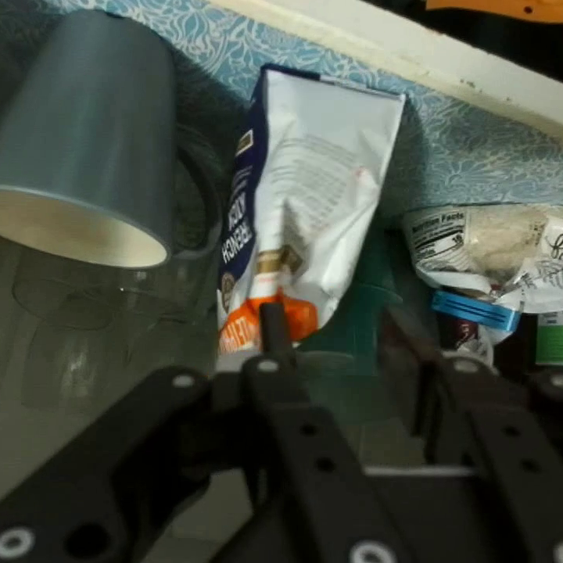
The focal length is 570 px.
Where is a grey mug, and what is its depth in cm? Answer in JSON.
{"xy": [80, 141], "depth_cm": 23.6}
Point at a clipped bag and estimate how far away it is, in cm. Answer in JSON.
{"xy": [503, 242], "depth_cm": 35.8}
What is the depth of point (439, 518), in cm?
8.6
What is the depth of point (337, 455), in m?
0.09
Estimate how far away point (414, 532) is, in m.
0.08
